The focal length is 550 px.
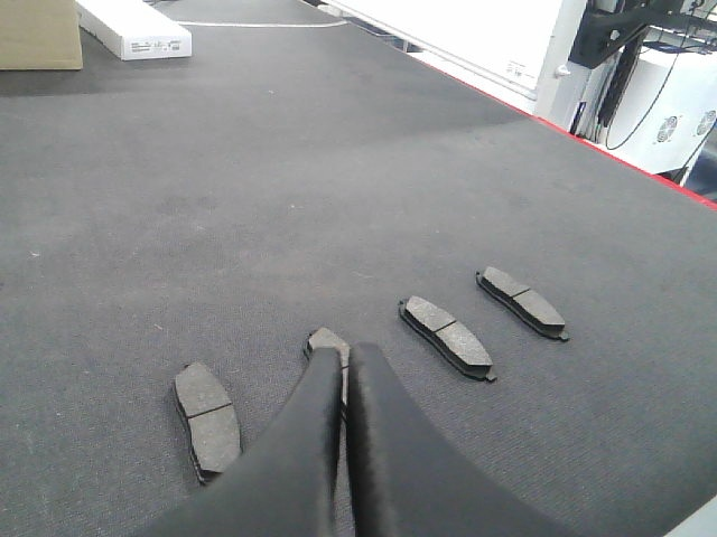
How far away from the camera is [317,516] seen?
2.41 inches

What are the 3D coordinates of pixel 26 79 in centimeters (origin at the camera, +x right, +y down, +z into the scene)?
(-50.9, -26.3, 89.1)

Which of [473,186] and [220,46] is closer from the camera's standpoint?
[473,186]

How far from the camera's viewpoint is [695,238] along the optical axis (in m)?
0.745

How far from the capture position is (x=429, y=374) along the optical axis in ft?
1.546

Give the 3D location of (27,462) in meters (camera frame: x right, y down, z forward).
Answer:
(-0.204, 0.141, 0.358)

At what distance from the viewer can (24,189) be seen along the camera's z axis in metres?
0.622

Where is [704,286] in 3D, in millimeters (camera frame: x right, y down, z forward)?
(418, 50, 648)

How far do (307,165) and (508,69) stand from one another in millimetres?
609

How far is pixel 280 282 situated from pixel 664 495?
359mm

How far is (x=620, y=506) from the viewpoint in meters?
0.394

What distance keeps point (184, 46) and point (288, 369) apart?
847 millimetres

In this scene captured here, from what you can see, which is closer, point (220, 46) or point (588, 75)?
point (220, 46)

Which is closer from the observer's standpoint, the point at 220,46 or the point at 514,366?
the point at 514,366

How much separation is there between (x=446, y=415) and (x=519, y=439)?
0.187 ft

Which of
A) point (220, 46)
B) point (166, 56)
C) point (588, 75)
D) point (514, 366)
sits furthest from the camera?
point (588, 75)

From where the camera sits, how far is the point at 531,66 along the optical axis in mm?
1112

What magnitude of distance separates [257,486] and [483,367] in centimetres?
43.3

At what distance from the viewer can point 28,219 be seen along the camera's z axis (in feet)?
1.893

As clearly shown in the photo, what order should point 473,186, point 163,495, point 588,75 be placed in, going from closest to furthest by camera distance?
point 163,495 < point 473,186 < point 588,75

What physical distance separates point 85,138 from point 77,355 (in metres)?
0.414

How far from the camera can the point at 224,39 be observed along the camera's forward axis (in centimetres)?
125.6

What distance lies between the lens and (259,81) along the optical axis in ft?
3.434
